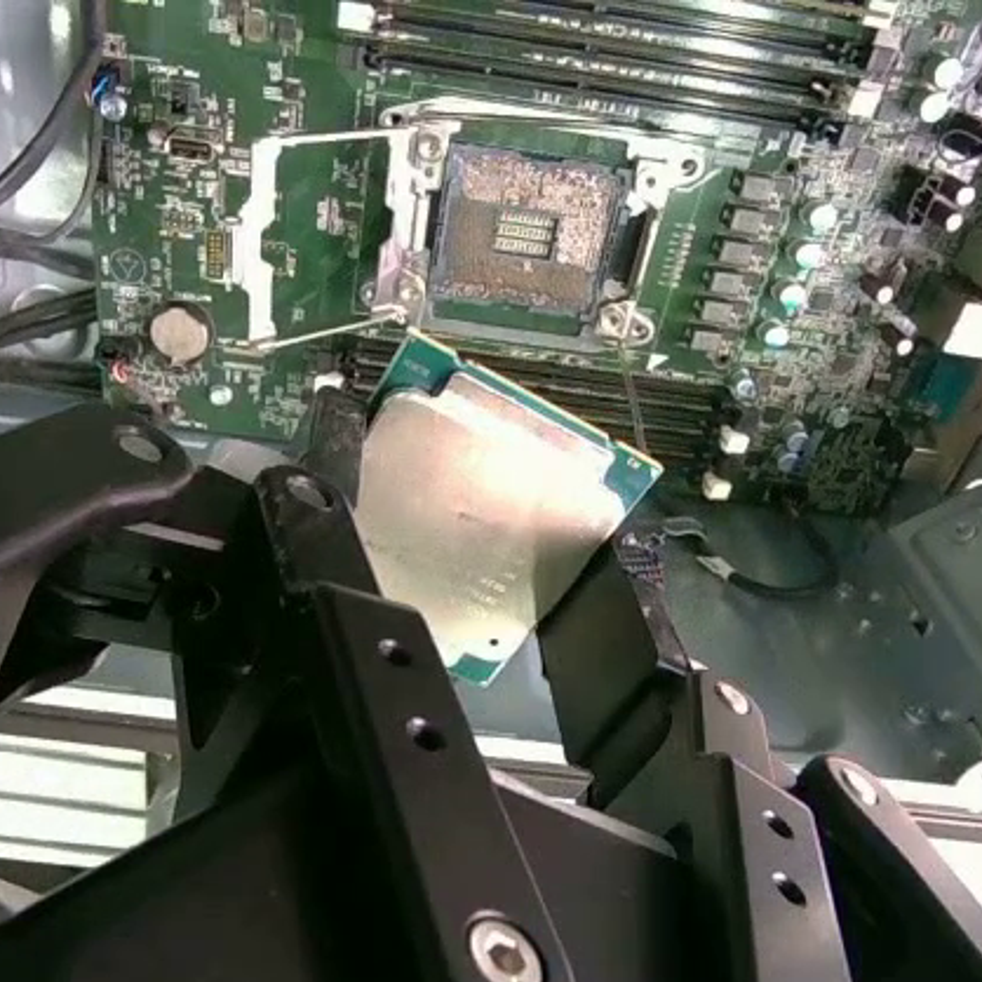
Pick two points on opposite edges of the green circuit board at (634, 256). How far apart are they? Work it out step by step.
Physical size ≈ 28.7 cm
Edge pixels: (99, 256), (952, 256)
Size in the image = 952 - 99 = 853 px
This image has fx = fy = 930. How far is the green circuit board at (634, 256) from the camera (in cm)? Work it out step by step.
Distance from the camera = focal length · physical size / size in the image = 930 · 28.7 / 853 = 31.3 cm
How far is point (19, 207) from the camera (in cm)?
32.1
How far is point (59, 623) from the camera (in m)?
0.102
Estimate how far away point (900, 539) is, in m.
0.312
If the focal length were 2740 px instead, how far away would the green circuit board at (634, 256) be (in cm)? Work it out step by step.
Distance from the camera = focal length · physical size / size in the image = 2740 · 28.7 / 853 = 92.2 cm
